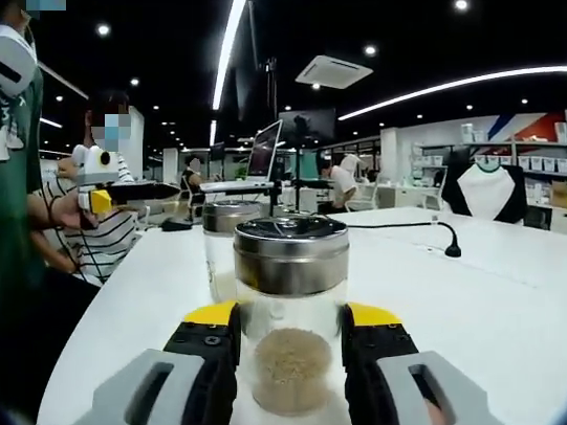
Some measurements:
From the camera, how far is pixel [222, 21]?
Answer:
Approximately 174.7 cm.
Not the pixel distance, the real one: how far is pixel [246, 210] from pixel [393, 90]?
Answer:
Roughly 480.2 cm.
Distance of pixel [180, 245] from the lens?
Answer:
Depth: 45.2 cm.
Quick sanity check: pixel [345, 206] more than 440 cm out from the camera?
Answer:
No
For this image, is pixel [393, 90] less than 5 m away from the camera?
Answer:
Yes
